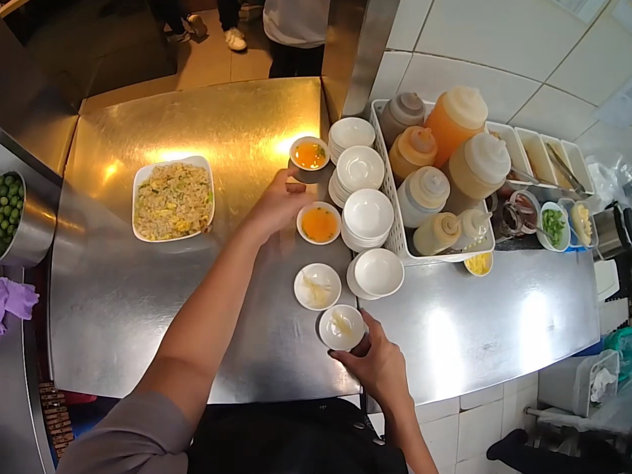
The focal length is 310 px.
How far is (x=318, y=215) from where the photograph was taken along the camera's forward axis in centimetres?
52.1

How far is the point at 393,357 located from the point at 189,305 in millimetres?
286

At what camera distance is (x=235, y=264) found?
384mm

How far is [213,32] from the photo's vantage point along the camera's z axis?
1856 mm

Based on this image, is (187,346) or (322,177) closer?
(187,346)

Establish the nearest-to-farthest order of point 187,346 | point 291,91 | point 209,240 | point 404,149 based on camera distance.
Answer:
point 187,346 → point 404,149 → point 209,240 → point 291,91

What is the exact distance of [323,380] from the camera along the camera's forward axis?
46.0 centimetres

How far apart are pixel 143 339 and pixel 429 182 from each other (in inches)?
19.82

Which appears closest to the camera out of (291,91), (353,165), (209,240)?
(353,165)

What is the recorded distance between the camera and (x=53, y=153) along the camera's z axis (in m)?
0.478

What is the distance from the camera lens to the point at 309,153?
21.63 inches

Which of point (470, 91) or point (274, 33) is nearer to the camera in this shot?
point (470, 91)

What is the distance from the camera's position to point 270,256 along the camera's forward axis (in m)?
0.553

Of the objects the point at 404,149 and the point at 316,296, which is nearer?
the point at 404,149

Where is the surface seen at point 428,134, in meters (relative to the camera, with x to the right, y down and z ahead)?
(0.159, -0.144, 0.398)

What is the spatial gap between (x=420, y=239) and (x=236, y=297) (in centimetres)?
27.7

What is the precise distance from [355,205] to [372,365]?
0.742 ft

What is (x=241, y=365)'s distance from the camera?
469 mm

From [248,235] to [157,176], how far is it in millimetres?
229

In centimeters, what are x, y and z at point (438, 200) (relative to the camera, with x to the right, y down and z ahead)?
(16.6, -4.9, 39.4)

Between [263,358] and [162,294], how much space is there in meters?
0.204

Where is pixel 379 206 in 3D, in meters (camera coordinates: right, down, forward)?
(0.092, -0.045, 0.445)

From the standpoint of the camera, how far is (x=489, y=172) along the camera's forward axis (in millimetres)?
340
